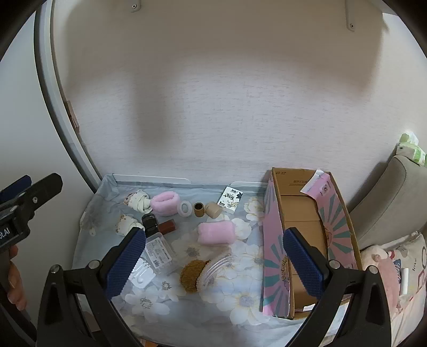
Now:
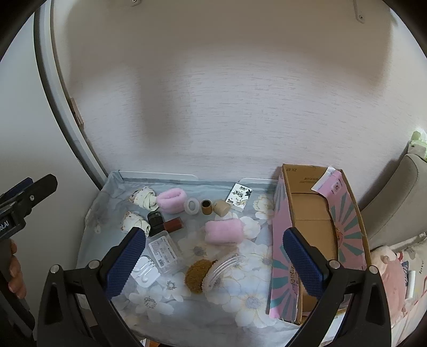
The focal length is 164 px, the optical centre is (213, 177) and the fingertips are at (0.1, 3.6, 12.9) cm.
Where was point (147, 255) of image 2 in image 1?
[142, 257]
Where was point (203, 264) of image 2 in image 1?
[197, 264]
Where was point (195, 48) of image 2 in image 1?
[191, 56]
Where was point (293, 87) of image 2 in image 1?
[283, 94]
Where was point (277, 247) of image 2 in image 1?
[268, 247]
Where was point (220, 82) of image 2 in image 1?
[213, 89]
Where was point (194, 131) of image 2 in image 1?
[187, 136]
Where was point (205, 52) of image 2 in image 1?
[201, 60]
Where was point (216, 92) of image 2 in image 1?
[210, 99]
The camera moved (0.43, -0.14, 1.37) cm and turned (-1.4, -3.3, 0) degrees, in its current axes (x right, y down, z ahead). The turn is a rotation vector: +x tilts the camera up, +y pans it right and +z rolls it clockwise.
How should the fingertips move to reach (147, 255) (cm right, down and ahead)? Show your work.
In image 1: (142, 257)
Lens distortion: too large to triangulate
Depth ≈ 28.7 cm
Right of the camera ≈ -13.4 cm
Down from the camera ≈ 16.0 cm
Offset = (right, down, depth) - fingertips = (-13.4, 16.0, 28.7) - (0.1, 3.6, 12.9) = (-13.5, 12.4, 15.8) cm
Between the fingers? no
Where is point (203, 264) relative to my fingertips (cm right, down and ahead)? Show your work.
In image 1: (197, 264)
Lens distortion: too large to triangulate
Depth ≈ 26.0 cm
Right of the camera ≈ -1.8 cm
Down from the camera ≈ 15.5 cm
Offset = (right, down, depth) - fingertips = (-1.8, 15.5, 26.0) - (0.1, 3.6, 12.9) = (-1.9, 11.9, 13.1) cm
Between the fingers? no
